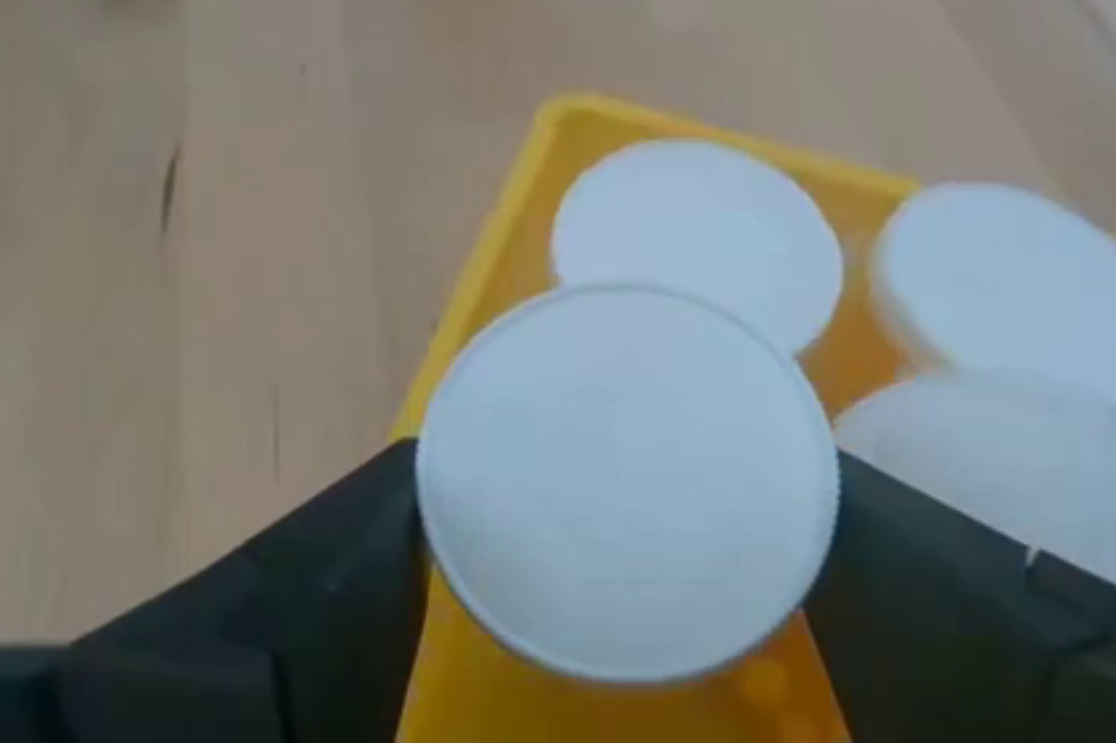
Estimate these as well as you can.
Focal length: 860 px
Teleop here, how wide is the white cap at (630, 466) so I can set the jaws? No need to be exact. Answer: About 45 mm.
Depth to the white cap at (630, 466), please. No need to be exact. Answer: Close to 106 mm.
